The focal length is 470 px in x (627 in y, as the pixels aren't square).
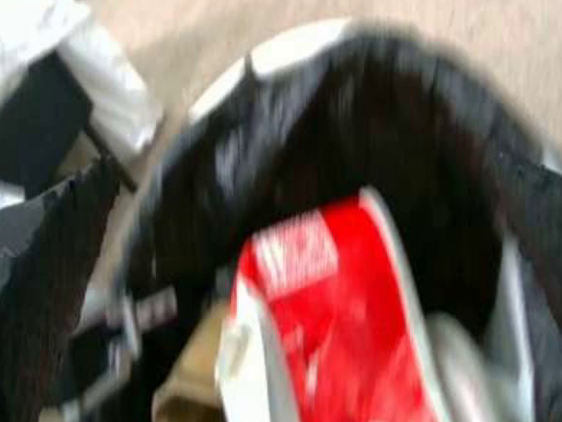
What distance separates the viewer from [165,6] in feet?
5.868

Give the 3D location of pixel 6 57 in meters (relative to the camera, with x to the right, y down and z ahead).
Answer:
(-0.524, -0.221, 0.874)

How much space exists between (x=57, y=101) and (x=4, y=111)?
0.104 metres

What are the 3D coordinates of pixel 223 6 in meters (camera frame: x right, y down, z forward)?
(-0.181, -0.495, 1.472)

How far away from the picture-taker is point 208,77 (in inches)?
49.67

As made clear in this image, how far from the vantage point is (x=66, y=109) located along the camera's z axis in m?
0.974

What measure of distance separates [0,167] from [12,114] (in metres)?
0.081

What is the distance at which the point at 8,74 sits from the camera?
34.39 inches

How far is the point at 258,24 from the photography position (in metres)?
1.268

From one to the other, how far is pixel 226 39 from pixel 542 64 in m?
0.866

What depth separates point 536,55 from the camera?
69.5 centimetres

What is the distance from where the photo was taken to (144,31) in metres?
1.766

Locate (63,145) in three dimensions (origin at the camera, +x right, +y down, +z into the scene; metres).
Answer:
(-0.454, -0.104, 0.972)

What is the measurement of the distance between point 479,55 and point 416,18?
6.91 inches

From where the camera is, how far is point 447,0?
0.877m

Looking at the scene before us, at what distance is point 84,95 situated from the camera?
100.3 centimetres
